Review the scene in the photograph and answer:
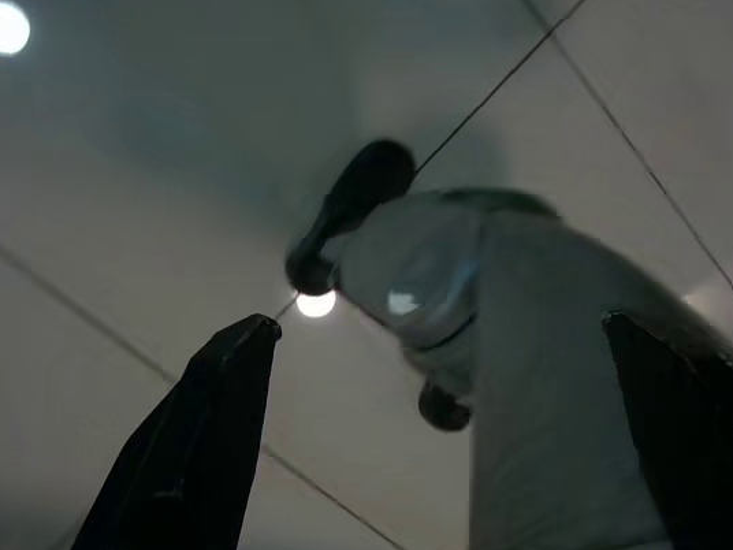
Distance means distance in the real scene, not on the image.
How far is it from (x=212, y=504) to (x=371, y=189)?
0.512m

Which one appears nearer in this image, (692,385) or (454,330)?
(692,385)

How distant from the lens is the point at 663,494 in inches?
3.42

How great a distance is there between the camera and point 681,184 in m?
0.695

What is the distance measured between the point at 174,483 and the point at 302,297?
21.14 inches

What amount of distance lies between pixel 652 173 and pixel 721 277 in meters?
0.190

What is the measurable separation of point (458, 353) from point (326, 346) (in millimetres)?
365

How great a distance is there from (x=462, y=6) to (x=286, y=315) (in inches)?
14.85

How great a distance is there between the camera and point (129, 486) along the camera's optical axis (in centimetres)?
7.1

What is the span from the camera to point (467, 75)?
0.595m

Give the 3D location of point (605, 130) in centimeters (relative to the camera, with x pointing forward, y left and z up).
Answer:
(64.9, -28.7, 17.4)

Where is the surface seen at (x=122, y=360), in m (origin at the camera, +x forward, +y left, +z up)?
(0.591, 0.254, -0.089)

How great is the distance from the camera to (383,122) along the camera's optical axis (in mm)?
595

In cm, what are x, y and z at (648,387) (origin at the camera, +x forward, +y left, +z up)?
(9.3, -4.8, -1.9)

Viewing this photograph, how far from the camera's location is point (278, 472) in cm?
66.7

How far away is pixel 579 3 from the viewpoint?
59.6cm

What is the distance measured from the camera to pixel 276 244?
0.610m

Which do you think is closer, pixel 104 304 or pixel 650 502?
pixel 650 502

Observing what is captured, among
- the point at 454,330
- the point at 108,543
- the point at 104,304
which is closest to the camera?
the point at 108,543

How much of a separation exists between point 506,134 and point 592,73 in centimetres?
12.6

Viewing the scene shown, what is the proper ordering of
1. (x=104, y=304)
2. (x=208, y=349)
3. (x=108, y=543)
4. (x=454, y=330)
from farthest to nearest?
(x=104, y=304) > (x=454, y=330) > (x=208, y=349) > (x=108, y=543)

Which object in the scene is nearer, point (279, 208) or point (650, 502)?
point (650, 502)

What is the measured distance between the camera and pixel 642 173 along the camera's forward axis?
0.678 metres
